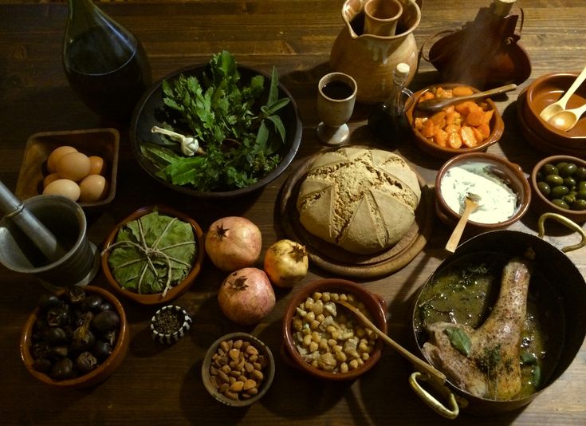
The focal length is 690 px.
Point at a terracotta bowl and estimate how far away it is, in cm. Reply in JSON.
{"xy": [101, 368], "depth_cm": 93.5}
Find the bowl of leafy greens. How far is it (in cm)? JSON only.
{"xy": [216, 128], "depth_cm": 111.1}
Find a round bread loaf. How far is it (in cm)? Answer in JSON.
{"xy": [359, 199], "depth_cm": 104.7}
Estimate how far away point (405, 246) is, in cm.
107.3
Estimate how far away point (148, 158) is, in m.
1.090
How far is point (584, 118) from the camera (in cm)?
118.2
